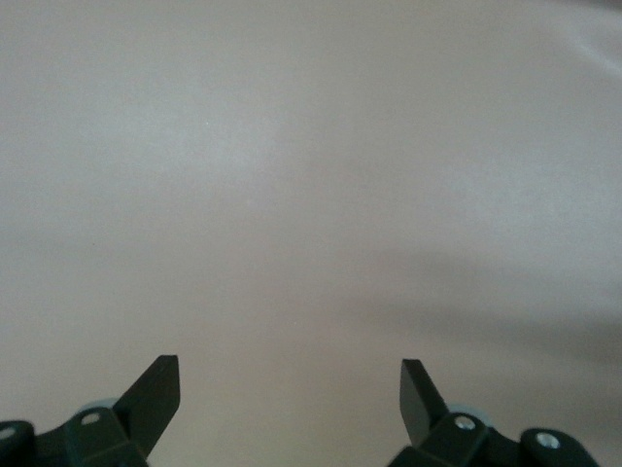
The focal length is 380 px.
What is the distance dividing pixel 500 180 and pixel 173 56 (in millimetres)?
549

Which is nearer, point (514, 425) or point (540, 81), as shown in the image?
point (540, 81)

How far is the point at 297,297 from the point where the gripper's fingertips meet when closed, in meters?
0.458

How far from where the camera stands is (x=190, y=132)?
596 mm

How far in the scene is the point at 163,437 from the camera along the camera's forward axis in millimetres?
650

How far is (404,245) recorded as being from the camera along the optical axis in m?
0.608

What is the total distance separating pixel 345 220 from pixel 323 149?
0.118 meters

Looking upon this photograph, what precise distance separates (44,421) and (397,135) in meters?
0.772

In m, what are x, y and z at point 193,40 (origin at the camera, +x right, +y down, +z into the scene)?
(-0.187, -0.306, 0.581)

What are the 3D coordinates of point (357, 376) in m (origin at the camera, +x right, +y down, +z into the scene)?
(0.072, 0.233, 0.632)

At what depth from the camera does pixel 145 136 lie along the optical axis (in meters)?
0.598

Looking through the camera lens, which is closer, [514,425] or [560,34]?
[560,34]

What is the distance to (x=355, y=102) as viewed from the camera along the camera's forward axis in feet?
1.924

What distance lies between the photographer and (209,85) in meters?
0.587

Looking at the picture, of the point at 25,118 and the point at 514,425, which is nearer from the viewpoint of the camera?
the point at 25,118

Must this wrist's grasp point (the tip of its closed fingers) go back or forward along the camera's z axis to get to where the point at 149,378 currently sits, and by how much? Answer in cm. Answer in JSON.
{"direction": "back", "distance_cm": 3.3}

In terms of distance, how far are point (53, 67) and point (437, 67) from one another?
1.971 ft

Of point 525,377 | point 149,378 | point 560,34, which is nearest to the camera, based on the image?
point 149,378

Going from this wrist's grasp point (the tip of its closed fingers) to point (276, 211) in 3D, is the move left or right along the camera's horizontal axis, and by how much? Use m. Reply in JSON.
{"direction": "left", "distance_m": 0.050}

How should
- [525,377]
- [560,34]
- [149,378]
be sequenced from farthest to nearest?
[525,377] > [560,34] > [149,378]

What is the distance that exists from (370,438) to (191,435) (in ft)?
1.016

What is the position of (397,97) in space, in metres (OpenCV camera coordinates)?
(0.131, -0.218, 0.584)

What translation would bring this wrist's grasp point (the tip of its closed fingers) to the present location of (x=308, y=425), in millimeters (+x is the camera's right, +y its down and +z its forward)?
(1, 260, 479)

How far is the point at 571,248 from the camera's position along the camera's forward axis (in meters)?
0.604

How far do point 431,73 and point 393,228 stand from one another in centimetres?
24.6

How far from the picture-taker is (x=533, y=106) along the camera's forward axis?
58.1 cm

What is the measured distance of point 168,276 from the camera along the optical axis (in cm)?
62.1
